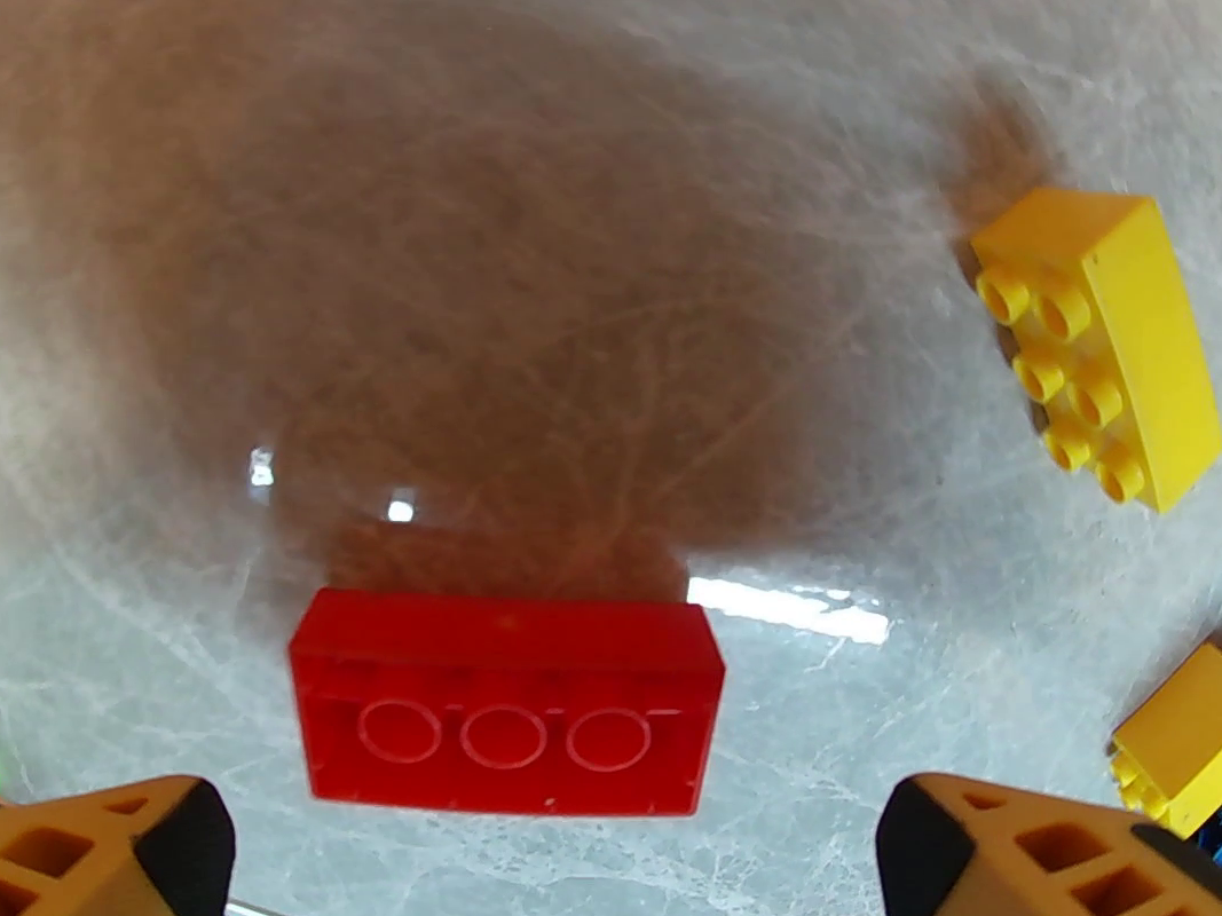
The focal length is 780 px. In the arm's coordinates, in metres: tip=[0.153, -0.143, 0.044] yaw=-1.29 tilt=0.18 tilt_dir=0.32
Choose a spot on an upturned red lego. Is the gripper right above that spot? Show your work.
Upturned red lego: at (507, 700)
Where the gripper would land: (496, 721)
Error right in the image ≈ 0.001 m
Error up in the image ≈ 0.004 m
Image right, in the arm's axes = (cos(yaw), sin(yaw)) = (cos(-1.29), sin(-1.29)) = (0.277, -0.961)
Image up, in the arm's axes = (-sin(yaw), cos(yaw)) = (0.961, 0.277)
Move = error right × image right + error up × image up = 0.001 × (0.277, -0.961) + 0.004 × (0.961, 0.277) = (0.004, 0.000) m
New position = tip + move = (0.153, -0.143) + (0.004, 0.000) = (0.157, -0.143) m
Length of the move = √(0.004² + 0.000²) = 0.004 m
Lined up (within 0.02 m)? 0.004 < 0.02, so yes
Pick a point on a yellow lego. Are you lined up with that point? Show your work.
Yellow lego: at (1098, 344)
Where the gripper would land: (496, 721)
Error right in the image ≈ 0.085 m
Error up in the image ≈ 0.059 m
Image right, in the arm's axes = (cos(yaw), sin(yaw)) = (cos(-1.29), sin(-1.29)) = (0.277, -0.961)
Image up, in the arm's axes = (-sin(yaw), cos(yaw)) = (0.961, 0.277)
Move = error right × image right + error up × image up = 0.085 × (0.277, -0.961) + 0.059 × (0.961, 0.277) = (0.080, -0.065) m
New position = tip + move = (0.153, -0.143) + (0.080, -0.065) = (0.233, -0.208) m
Length of the move = √(0.080² + (-0.065)²) = 0.103 m
Lined up (within 0.02 m)? 0.103 ≥ 0.02, so no
